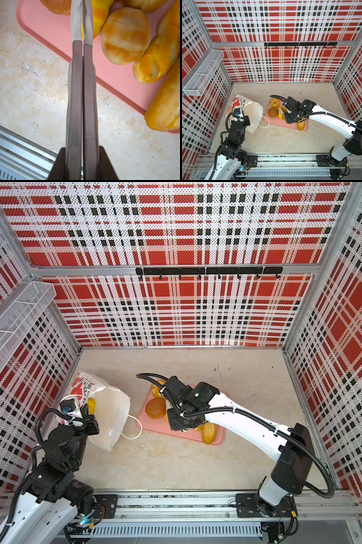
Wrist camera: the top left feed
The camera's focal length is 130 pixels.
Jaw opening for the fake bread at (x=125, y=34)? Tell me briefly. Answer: About 7.1 cm, judging by the image.
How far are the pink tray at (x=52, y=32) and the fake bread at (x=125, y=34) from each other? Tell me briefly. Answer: Estimated: 14.0 cm.
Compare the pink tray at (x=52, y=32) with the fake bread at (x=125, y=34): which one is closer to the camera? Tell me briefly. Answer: That would be the fake bread.
